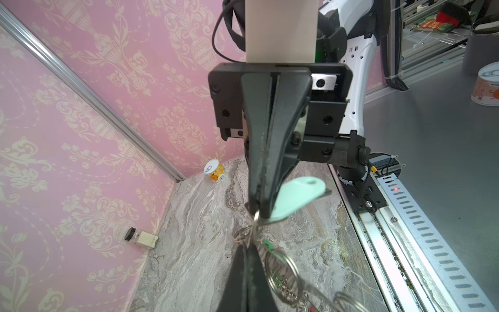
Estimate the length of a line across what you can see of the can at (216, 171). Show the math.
True size ≈ 8.6 cm
Opposite edges: (207, 163), (223, 177)
Apparent size = √((223 − 207)² + (177 − 163)²) = 21 px
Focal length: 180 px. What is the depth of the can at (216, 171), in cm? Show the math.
Depth = focal length × true size / apparent size = 180 × 8.6 / 21 = 73.7 cm
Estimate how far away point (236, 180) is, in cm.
69.8
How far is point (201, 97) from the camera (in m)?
0.687
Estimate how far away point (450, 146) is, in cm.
40.5
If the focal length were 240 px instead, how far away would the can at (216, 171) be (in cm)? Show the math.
Depth = focal length × true size / apparent size = 240 × 8.6 / 21 = 98.3 cm
